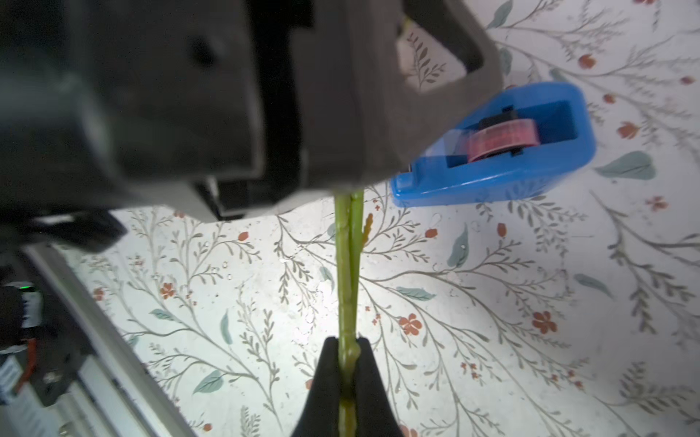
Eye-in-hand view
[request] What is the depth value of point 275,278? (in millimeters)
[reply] 219 mm
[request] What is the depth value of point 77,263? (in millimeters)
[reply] 282 mm
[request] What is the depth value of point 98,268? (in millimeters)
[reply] 273 mm
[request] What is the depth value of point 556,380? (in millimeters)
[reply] 160 mm
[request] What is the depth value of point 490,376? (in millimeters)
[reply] 169 mm
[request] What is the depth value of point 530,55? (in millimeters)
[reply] 194 mm
